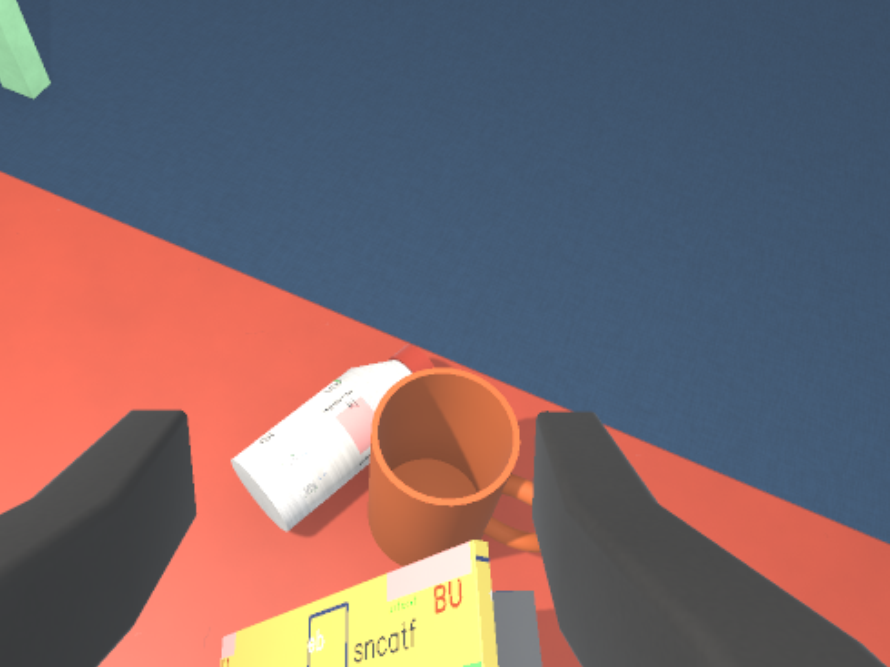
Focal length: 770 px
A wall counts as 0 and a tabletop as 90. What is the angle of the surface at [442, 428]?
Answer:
Around 0 degrees.
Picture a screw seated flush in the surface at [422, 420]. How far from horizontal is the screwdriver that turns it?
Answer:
Around 0 degrees.
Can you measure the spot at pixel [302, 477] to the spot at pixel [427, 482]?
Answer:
Around 8 cm.
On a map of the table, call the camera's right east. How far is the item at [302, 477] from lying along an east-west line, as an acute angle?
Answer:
Around 45 degrees.
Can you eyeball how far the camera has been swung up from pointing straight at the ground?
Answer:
Around 32 degrees.
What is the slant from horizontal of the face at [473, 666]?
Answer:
Around 55 degrees.
